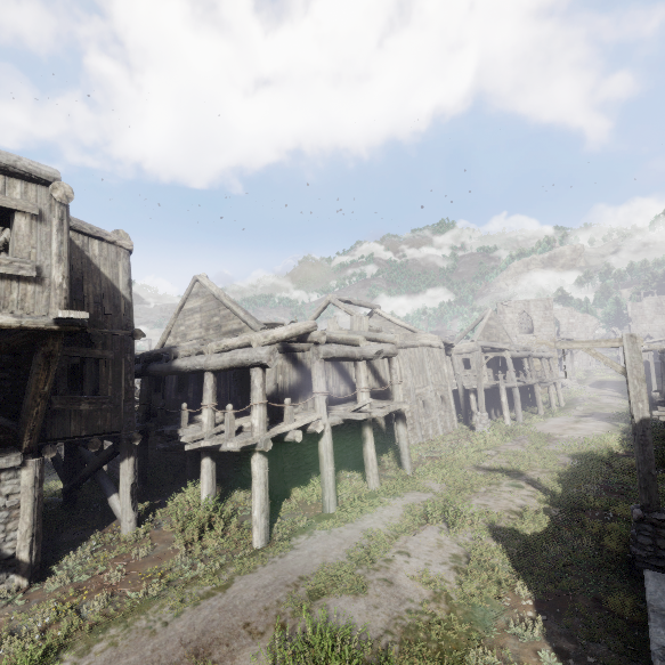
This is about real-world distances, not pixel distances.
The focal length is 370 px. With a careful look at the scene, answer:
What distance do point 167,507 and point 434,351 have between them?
55.3 ft

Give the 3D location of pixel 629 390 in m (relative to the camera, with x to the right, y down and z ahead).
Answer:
(6.19, 1.21, 7.89)

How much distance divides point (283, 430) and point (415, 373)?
12324 millimetres

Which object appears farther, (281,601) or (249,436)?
(249,436)

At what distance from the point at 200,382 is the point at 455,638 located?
12.3m

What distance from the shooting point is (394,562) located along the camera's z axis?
7.88m

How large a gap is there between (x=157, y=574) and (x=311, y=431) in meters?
4.83

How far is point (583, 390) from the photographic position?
143ft

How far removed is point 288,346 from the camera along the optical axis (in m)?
13.5

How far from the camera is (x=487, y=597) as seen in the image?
685cm

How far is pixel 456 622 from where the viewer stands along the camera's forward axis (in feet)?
20.4

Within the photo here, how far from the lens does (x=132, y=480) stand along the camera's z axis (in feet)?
32.4

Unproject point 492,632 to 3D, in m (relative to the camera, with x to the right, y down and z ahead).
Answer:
(2.54, 4.80, 6.08)

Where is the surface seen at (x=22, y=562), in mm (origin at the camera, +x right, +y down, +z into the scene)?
(-6657, 4936, 7740)

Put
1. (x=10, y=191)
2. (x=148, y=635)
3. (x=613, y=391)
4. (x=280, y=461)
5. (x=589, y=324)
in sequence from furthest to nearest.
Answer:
(x=589, y=324), (x=613, y=391), (x=280, y=461), (x=10, y=191), (x=148, y=635)

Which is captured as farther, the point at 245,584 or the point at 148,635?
the point at 245,584

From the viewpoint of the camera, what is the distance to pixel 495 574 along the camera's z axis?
751 centimetres

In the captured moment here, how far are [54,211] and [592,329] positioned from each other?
73.1 m

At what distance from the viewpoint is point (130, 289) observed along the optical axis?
1027 cm

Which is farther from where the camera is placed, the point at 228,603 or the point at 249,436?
the point at 249,436

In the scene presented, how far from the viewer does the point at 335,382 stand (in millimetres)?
15285

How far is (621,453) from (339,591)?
16.5 metres

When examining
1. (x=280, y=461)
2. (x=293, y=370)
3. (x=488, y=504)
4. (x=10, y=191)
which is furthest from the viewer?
(x=293, y=370)
